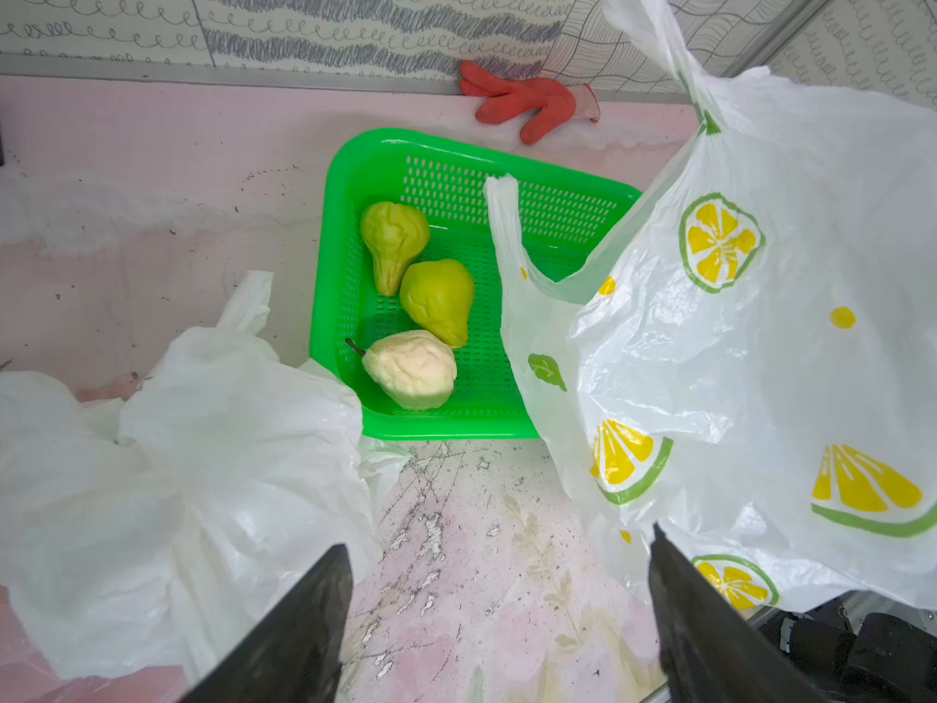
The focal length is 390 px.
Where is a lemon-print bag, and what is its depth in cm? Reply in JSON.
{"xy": [827, 228], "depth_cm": 21.1}
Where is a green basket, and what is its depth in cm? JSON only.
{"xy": [405, 167], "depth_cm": 38.8}
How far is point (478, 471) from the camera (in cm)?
41.2
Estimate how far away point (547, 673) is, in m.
0.39
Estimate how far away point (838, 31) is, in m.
0.58
